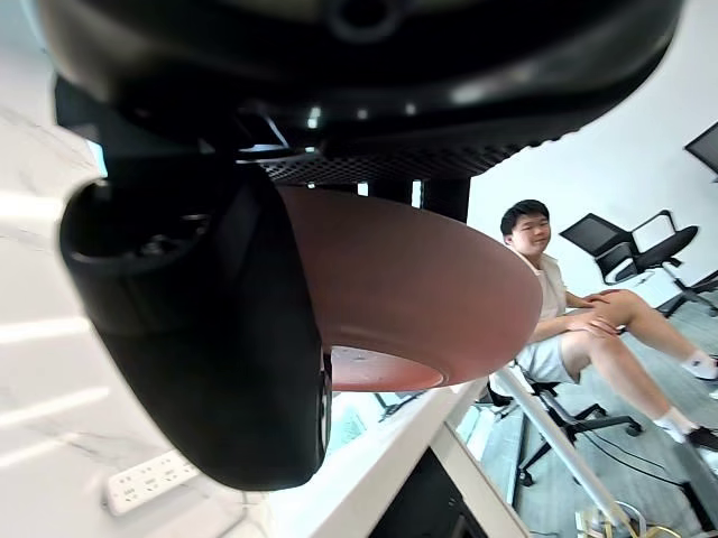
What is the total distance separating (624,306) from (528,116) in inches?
72.78

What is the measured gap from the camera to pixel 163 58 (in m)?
0.04

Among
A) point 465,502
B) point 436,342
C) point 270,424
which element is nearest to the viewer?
point 270,424

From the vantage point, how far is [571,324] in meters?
1.38

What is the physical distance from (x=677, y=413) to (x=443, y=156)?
157.4 centimetres

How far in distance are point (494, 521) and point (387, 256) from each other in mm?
658

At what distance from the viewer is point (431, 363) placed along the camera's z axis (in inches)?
3.70

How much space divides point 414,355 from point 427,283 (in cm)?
2.1

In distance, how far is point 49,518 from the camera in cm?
56.9

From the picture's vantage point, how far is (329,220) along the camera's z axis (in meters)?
0.08

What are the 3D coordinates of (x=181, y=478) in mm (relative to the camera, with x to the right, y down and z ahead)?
(-400, 449, 742)

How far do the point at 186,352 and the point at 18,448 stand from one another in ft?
2.86

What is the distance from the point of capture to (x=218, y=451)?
0.217 feet

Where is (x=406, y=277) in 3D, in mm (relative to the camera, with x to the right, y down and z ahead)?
(11, 1, 82)

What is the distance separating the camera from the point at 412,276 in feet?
0.27

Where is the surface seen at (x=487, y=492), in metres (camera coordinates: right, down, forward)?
(0.220, 0.385, 0.592)

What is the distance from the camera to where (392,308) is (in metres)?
0.08

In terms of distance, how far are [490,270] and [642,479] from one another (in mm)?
1750

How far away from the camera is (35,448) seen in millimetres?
618

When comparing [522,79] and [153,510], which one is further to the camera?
[153,510]

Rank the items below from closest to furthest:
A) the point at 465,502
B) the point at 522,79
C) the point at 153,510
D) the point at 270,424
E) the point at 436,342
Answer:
1. the point at 522,79
2. the point at 270,424
3. the point at 436,342
4. the point at 465,502
5. the point at 153,510

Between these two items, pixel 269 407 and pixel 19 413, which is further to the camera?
pixel 19 413

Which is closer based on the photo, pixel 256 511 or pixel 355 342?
pixel 355 342
